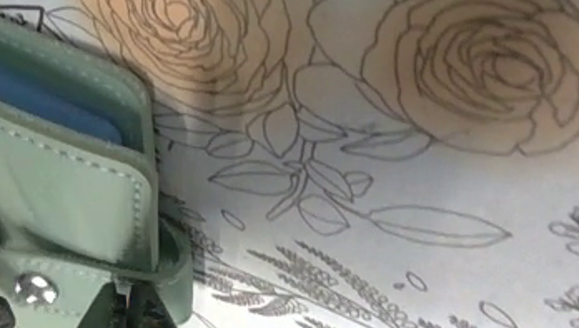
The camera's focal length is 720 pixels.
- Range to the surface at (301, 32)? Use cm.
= 9.8
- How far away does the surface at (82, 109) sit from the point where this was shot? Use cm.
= 12.5
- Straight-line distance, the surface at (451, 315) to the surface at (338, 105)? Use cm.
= 4.6
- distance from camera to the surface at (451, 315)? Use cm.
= 12.9
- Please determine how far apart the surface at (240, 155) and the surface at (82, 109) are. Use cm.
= 3.0
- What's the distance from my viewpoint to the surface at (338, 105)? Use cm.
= 10.5
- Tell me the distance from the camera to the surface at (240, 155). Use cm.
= 12.3
